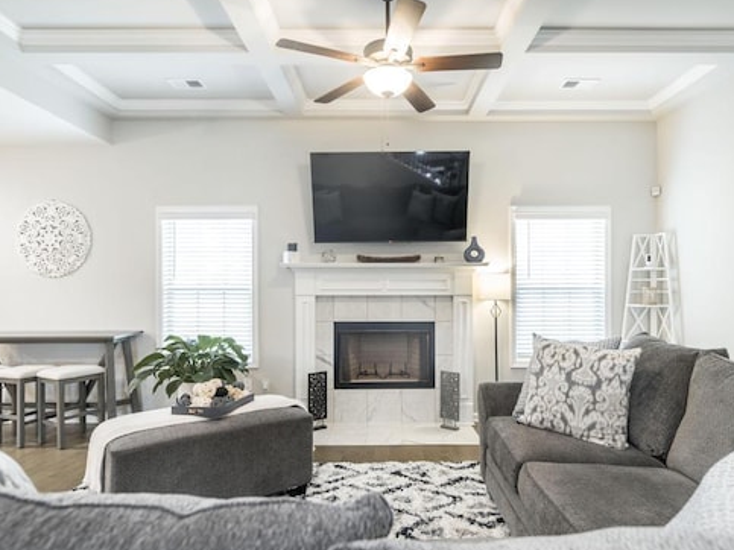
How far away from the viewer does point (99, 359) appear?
472 centimetres

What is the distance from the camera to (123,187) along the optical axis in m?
4.80

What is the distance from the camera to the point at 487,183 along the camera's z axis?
15.4ft

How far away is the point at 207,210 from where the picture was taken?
4744 millimetres

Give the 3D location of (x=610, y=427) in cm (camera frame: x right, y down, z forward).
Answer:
(114, 71, 226)

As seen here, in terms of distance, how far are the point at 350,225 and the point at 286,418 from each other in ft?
7.26

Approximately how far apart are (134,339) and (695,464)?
452 cm

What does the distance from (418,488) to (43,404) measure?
3.16 meters

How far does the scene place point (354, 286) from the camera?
4.59 m

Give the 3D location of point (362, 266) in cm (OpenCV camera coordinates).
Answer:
(-4, -8, 451)

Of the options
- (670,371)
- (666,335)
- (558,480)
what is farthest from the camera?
(666,335)

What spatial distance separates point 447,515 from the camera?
2575mm

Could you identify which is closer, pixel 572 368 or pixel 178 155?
pixel 572 368

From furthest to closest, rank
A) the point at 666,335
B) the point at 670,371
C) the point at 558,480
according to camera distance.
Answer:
the point at 666,335, the point at 670,371, the point at 558,480

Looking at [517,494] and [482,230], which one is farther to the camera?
[482,230]

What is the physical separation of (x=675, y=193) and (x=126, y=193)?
509 cm

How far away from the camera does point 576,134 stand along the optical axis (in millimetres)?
4673

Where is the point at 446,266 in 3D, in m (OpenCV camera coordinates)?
(0.72, -0.08, 4.48)

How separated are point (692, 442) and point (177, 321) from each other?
4.23 meters

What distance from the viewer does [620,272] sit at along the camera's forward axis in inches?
183

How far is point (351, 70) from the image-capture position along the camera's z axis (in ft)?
12.6

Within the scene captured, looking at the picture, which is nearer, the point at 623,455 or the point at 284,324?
the point at 623,455

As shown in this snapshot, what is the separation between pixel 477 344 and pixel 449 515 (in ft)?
7.42
